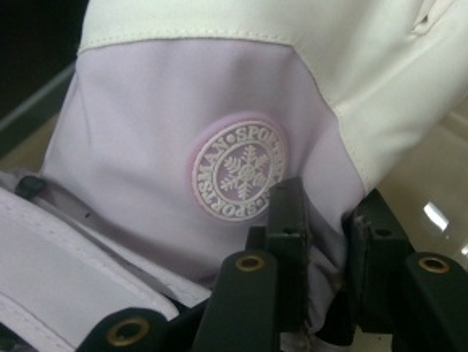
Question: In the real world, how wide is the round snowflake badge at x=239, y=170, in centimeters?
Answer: 1.9 cm

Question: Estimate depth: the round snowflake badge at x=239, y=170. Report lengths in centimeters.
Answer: 8.4 cm

